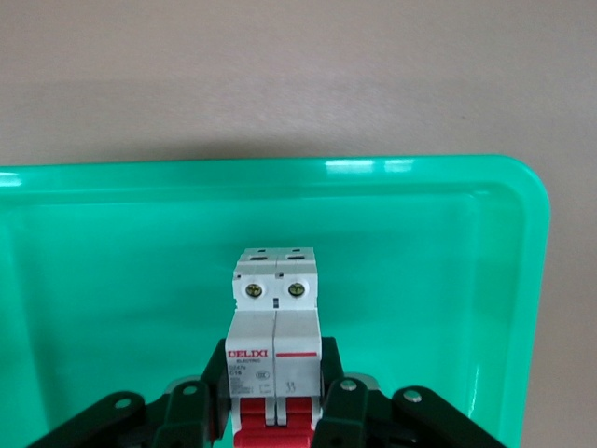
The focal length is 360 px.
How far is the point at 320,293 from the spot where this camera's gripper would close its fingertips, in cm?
7.1

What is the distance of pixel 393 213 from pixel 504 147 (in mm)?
78

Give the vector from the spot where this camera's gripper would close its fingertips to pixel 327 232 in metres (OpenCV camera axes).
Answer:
(0.027, -0.055, 0.057)

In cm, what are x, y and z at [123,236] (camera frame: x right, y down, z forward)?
(-10.6, 0.7, 21.4)

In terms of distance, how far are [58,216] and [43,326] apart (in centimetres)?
7.3

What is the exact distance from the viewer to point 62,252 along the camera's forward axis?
0.704ft

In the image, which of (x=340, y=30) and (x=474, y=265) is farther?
(x=474, y=265)

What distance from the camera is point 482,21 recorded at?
200 millimetres

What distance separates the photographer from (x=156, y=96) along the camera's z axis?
0.199 metres

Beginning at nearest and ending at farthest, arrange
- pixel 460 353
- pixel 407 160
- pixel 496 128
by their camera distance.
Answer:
pixel 407 160
pixel 496 128
pixel 460 353

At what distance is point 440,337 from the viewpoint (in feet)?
0.790

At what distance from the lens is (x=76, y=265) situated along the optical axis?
0.711 ft

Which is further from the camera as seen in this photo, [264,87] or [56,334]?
[56,334]

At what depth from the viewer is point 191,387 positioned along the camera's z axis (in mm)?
116

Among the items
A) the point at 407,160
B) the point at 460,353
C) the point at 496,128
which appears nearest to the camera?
the point at 407,160

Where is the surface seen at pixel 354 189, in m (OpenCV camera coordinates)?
(0.031, -0.021, 0.212)

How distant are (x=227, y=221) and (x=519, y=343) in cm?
18.5

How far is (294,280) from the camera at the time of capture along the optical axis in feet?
0.498

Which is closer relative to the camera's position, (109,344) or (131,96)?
(131,96)

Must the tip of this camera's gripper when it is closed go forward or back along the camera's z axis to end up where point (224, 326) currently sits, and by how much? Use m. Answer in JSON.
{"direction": "forward", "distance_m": 0.067}

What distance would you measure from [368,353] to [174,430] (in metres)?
0.174

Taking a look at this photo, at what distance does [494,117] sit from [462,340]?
0.473ft

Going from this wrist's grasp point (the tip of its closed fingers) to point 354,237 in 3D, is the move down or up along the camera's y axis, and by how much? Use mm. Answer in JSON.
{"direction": "up", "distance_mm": 52}

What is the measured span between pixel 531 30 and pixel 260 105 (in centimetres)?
15.9

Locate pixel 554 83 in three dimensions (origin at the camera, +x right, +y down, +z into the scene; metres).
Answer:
(0.149, -0.083, 0.210)

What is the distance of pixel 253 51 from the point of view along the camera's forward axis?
0.197m

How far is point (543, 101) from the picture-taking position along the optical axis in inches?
8.33
